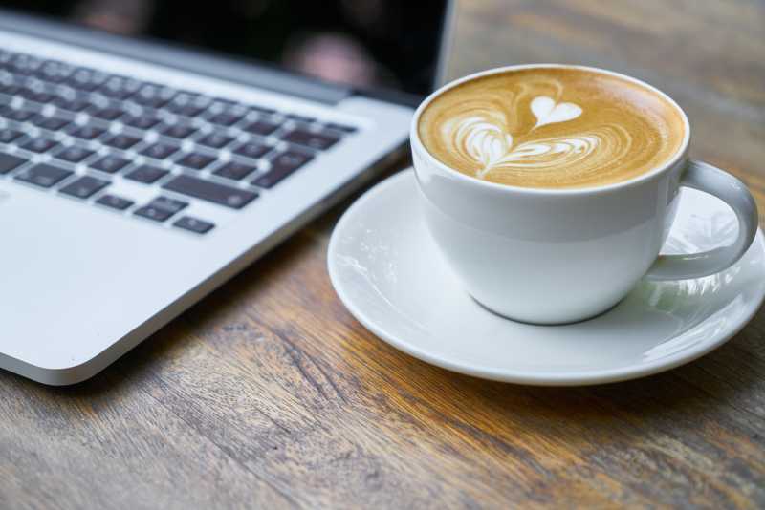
Query: Estimate the actual length of the cup base at (544, 323).
Result: The true length of the cup base at (544, 323), not its pixel size, is 5.5 cm.
Query: How long is the cup rim at (549, 191) in reality?
Result: The actual length of the cup rim at (549, 191) is close to 9.3 cm.
Query: Give your best guess for how wide the white ceramic coffee cup at (568, 230) is.
Result: To grasp the white ceramic coffee cup at (568, 230), the gripper must open about 8.7 cm.
